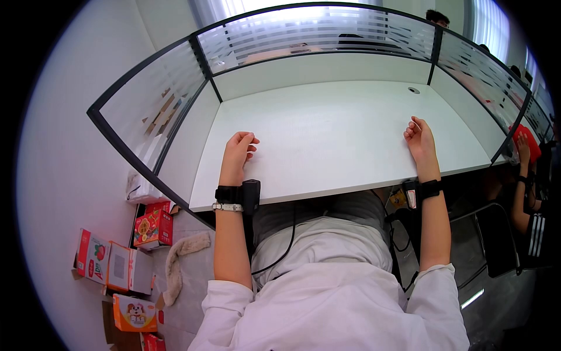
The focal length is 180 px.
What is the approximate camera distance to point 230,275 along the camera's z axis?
31.8 cm

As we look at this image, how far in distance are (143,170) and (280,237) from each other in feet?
1.187

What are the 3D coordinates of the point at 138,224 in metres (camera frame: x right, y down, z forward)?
(-1.381, 0.335, 1.169)

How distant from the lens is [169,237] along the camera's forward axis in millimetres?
1198

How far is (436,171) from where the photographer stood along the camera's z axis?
12.14 inches

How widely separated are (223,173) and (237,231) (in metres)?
0.124

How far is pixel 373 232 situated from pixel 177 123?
1.980 feet

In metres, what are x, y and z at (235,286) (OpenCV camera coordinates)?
(-0.107, 0.190, 0.299)

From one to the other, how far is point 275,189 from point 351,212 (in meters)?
0.404

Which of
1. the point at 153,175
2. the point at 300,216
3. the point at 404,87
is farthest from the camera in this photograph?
the point at 404,87

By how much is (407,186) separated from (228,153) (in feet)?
1.334

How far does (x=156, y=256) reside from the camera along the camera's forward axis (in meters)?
1.197

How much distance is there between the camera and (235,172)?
14.16 inches

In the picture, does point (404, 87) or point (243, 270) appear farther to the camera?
point (404, 87)

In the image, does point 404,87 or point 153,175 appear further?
point 404,87

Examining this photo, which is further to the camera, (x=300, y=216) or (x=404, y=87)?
(x=404, y=87)

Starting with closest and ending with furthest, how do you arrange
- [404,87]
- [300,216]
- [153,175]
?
[153,175] < [300,216] < [404,87]

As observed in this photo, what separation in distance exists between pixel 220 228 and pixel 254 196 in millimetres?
98

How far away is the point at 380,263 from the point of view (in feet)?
1.174

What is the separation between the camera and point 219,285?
0.294m

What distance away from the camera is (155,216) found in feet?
3.799

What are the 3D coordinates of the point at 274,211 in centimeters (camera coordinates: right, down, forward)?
(-4.8, 7.2, 54.1)

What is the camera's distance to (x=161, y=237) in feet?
3.602
